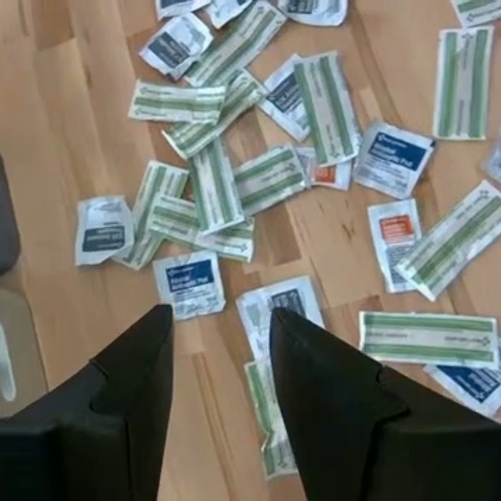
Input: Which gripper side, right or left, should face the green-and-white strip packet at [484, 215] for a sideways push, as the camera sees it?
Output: right
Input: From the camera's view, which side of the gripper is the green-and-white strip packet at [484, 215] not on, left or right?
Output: left
